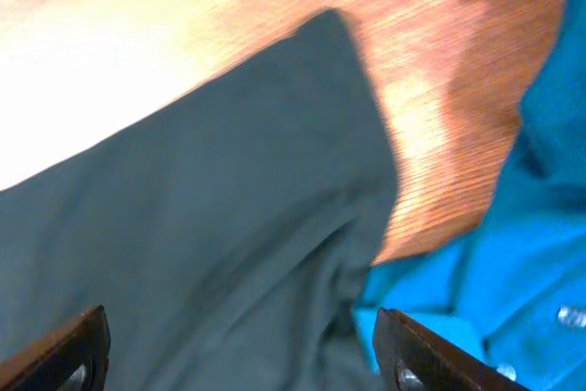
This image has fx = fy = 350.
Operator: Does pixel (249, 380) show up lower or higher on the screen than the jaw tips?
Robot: Lower.
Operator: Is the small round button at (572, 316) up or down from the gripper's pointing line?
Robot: Down.
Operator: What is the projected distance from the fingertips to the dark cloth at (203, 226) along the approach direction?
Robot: 17.8 cm.
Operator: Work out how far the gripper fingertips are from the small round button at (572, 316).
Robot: 19.3 cm.
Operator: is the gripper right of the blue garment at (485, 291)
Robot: Nope.
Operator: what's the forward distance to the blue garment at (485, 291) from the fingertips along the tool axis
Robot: 9.0 cm.
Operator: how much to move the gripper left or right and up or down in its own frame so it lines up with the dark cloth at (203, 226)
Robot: Left: 3.8 cm and down: 7.1 cm.
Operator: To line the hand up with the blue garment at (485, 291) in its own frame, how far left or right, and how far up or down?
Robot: Right: 13.7 cm and down: 6.4 cm.
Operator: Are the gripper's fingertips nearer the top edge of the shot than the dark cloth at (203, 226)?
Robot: Nope.
